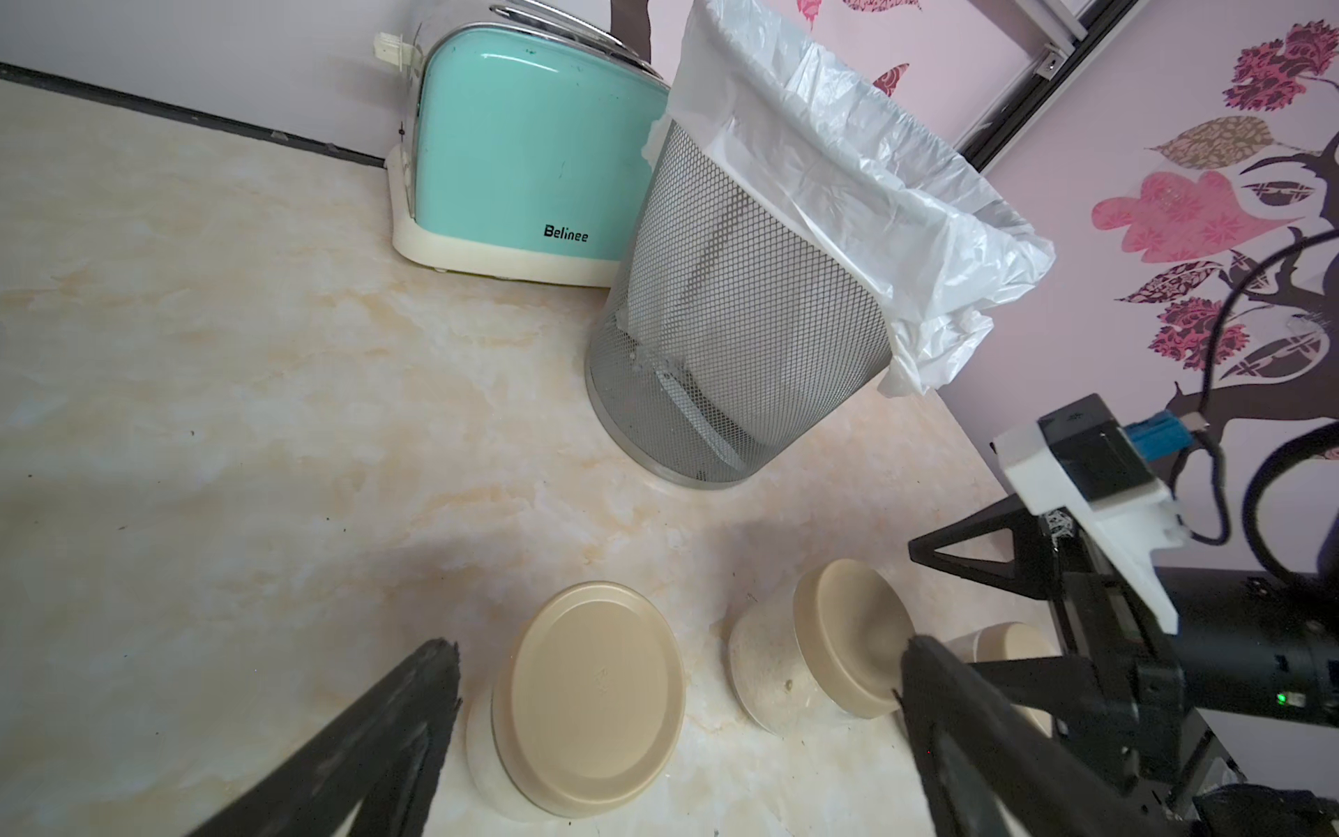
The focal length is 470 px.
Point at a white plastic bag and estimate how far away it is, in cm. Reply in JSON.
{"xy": [825, 152], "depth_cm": 20.8}
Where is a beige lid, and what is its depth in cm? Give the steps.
Position in the image: (588, 692)
Edge pixels: (510, 658), (674, 745)
Span in pixels = sqrt((674 - 510)**2 + (745 - 658)**2) = 186 px
Physical span ~ 7.9 cm
Distance = focal length * physical span / span in pixels = 470 * 7.9 / 186 = 20.0 cm
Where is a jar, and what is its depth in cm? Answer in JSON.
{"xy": [820, 640], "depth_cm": 26.9}
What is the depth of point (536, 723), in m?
0.180
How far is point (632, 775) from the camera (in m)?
0.186
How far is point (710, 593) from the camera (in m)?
0.376
